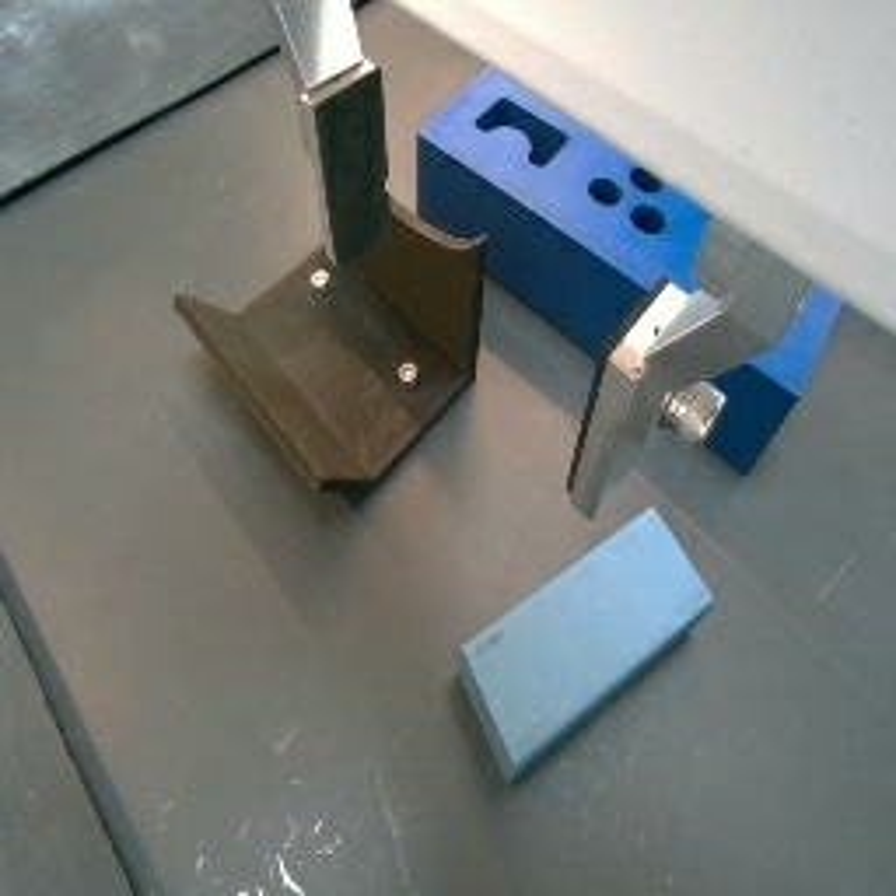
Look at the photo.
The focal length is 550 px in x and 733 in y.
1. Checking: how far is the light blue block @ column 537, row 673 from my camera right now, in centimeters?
21.0
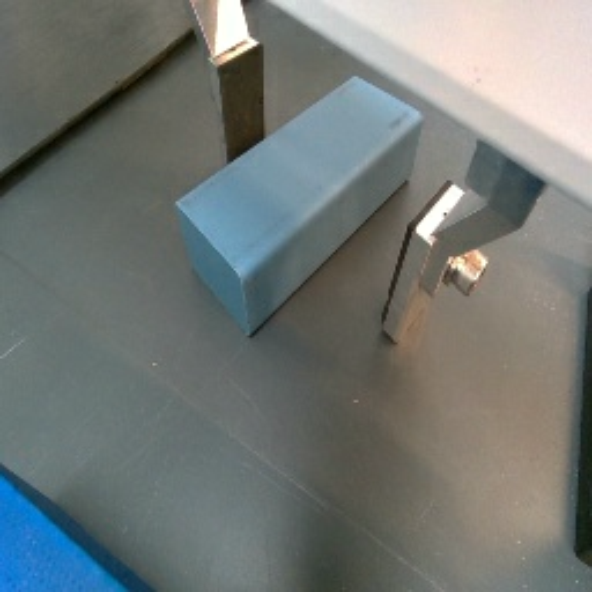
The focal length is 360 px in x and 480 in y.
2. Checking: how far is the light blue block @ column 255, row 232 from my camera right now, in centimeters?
12.1
